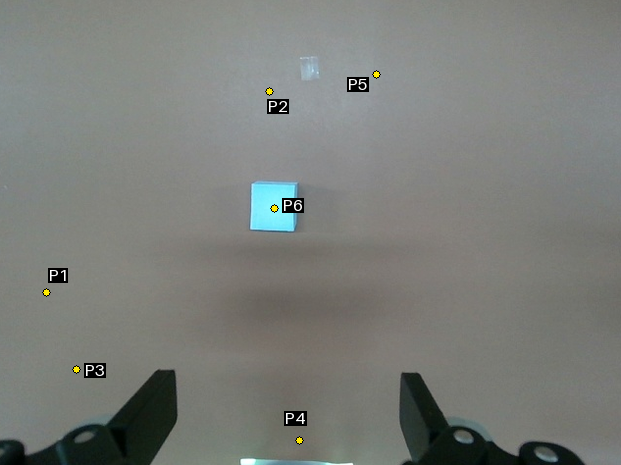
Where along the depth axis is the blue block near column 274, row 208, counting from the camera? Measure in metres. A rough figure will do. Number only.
0.51

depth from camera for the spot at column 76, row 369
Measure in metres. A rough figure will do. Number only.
0.62

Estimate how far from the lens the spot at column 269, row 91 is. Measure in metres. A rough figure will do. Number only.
0.53

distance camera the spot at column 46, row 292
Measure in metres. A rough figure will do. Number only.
0.60

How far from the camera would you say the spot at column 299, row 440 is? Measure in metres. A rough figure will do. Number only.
0.65

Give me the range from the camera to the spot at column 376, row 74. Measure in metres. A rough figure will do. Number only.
0.53

